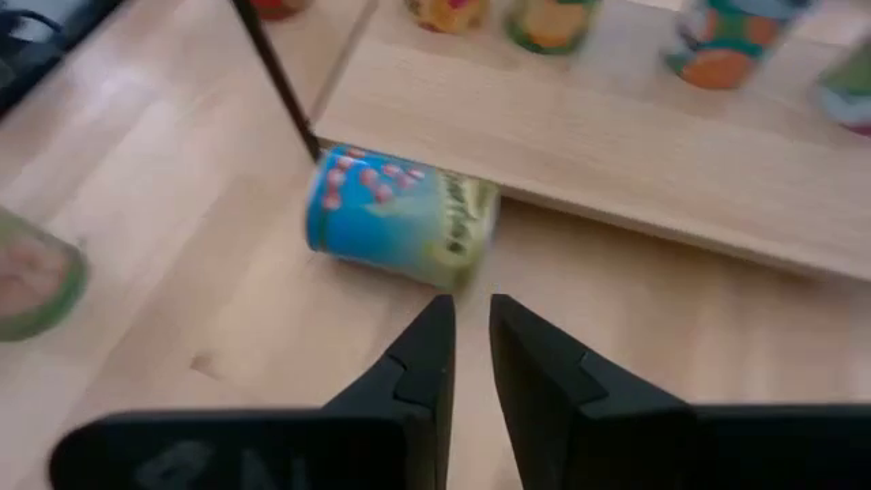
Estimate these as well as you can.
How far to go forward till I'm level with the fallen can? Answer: Approx. 131 mm.
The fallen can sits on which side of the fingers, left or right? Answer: Left.
